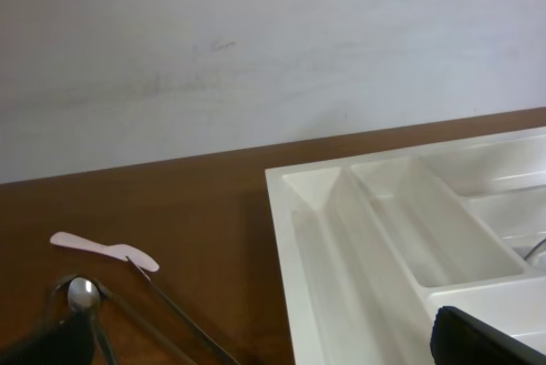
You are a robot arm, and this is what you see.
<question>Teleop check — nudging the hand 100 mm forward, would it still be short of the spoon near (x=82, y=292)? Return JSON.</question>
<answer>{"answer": true}</answer>
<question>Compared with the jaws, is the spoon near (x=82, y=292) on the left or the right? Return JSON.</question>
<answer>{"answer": "left"}</answer>
